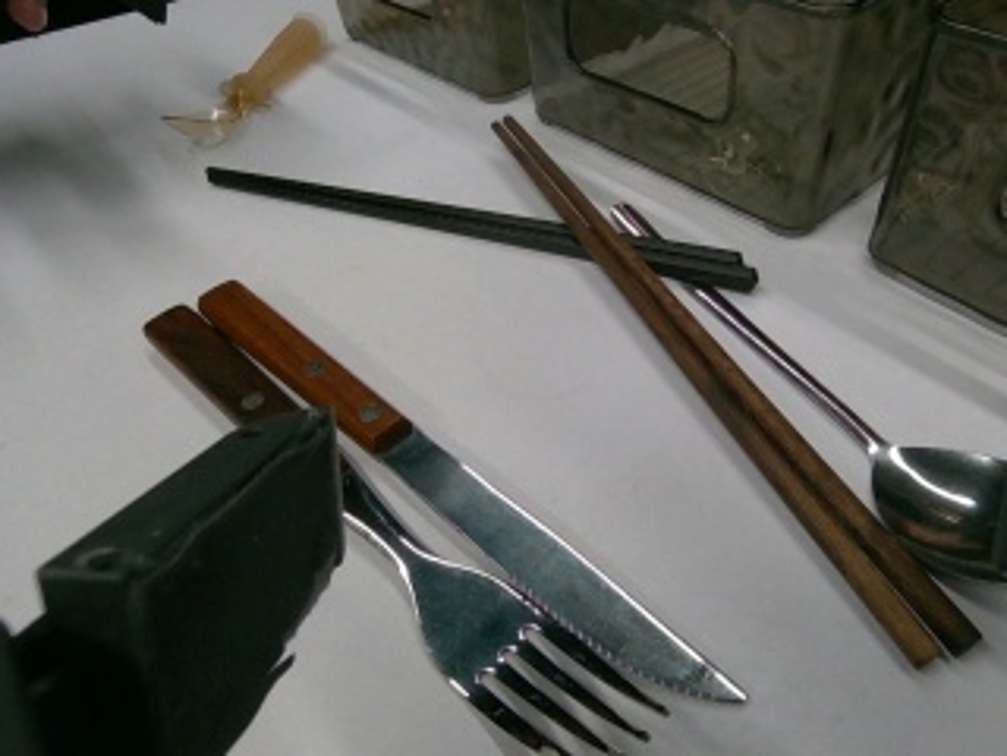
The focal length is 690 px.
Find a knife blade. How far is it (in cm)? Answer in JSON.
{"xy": [539, 559], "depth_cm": 16.1}
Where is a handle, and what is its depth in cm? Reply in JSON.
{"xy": [262, 332], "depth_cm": 21.0}
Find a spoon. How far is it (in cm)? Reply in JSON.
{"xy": [939, 486], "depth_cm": 14.9}
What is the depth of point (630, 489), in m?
0.175
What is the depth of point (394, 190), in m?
0.284
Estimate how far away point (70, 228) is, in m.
0.281
